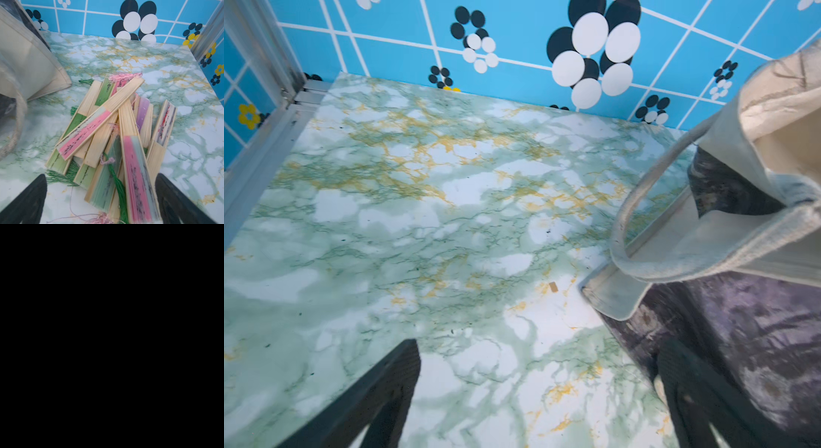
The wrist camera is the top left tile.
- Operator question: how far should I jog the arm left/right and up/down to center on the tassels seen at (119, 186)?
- Right by 0.032 m, down by 0.080 m.
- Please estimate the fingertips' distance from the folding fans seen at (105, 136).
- Around 0.130 m.
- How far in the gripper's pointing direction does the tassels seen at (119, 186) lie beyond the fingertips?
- Around 0.051 m.
